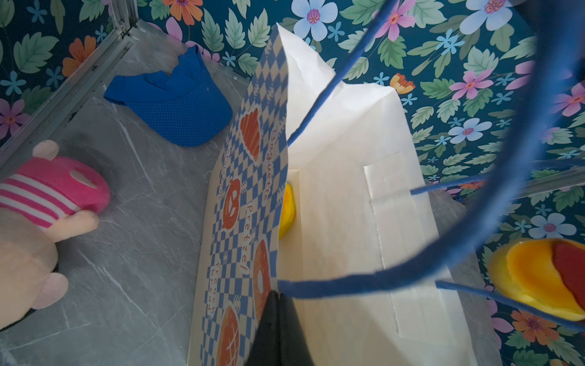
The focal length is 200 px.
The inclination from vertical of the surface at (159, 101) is 54°.
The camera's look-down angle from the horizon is 54°.
